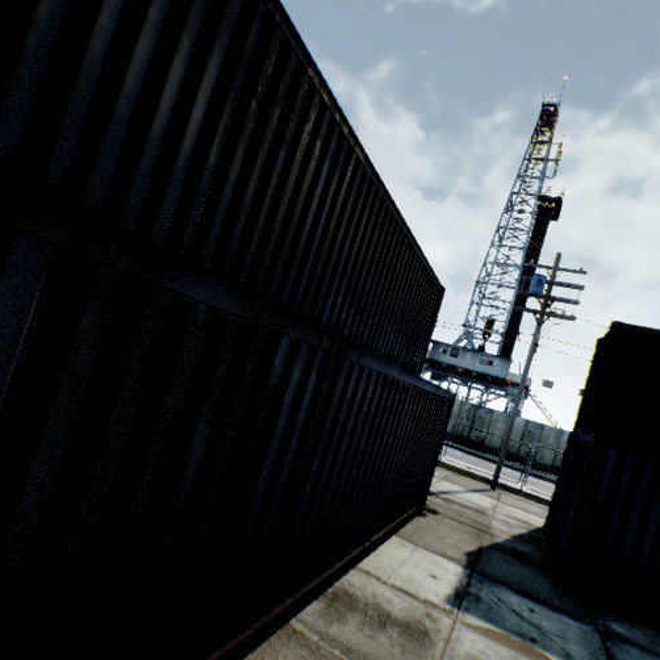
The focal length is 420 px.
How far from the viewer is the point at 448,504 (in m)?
11.5

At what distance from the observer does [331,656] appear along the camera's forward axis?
12.9 ft

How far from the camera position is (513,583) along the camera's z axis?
704 centimetres

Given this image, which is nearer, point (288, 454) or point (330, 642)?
point (288, 454)

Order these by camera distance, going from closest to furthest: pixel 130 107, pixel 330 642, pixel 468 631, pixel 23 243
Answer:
pixel 23 243
pixel 130 107
pixel 330 642
pixel 468 631

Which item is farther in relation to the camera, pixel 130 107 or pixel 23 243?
pixel 130 107

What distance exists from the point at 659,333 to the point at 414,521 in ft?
25.0

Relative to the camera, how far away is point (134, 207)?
354 centimetres

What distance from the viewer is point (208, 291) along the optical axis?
94.6 inches

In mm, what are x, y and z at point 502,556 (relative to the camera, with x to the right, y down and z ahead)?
(3623, 4735, 8295)

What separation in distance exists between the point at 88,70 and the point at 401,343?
832 cm

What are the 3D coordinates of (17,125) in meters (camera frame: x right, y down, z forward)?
(-1.90, -1.24, 2.77)

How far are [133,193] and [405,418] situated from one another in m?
4.98

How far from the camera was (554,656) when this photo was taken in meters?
4.98

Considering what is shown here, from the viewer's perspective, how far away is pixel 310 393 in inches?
147

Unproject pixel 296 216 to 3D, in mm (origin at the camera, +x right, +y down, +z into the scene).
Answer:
(-398, -1416, 5438)

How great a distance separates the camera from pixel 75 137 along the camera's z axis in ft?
10.1

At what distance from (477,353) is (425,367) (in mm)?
5269

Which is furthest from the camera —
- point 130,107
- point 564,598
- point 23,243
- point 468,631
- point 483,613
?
point 564,598

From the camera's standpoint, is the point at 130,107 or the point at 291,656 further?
the point at 291,656

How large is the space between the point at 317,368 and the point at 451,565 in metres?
5.53

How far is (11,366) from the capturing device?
5.39 feet

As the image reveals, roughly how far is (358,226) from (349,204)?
0.53 m
